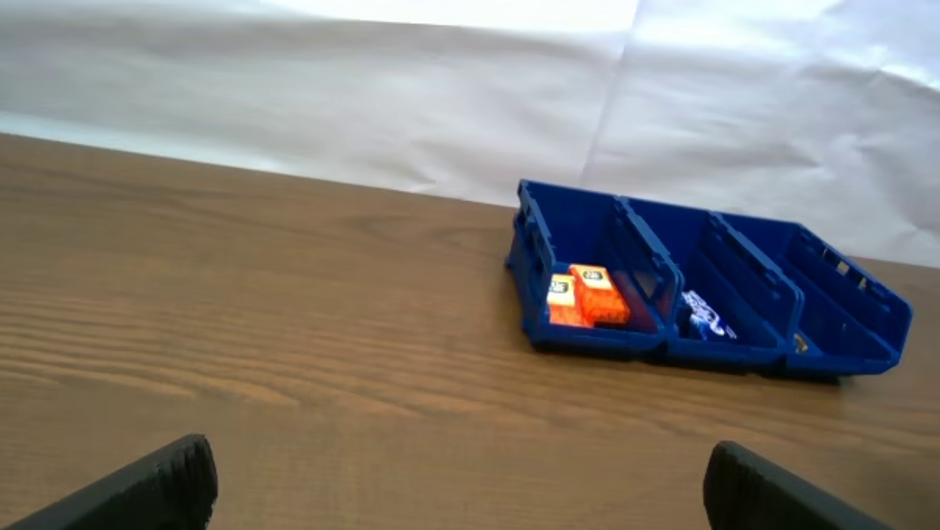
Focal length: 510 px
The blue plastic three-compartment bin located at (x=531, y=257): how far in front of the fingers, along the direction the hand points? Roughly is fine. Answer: Roughly 0.31 meters.
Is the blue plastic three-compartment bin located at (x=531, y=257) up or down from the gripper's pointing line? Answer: Down.
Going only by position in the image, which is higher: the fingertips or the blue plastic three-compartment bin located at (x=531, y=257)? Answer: The blue plastic three-compartment bin located at (x=531, y=257).
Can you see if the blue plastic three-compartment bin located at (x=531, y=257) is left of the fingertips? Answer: no
